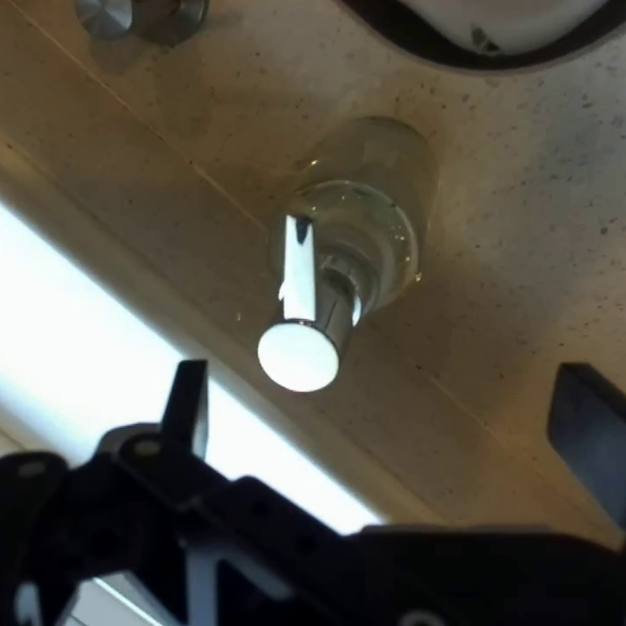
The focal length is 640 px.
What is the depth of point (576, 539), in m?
0.09
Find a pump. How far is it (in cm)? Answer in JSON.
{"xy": [299, 358], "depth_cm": 20.8}
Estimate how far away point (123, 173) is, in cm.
34.9
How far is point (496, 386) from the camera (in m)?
0.42
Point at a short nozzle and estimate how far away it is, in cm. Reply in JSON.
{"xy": [299, 269], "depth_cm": 19.7}
